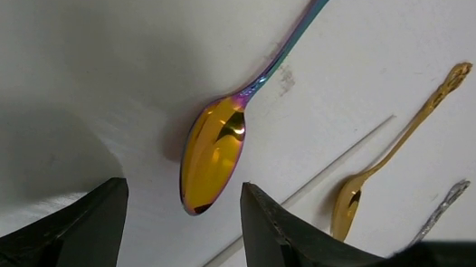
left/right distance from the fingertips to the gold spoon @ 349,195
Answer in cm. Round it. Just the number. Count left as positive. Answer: -11
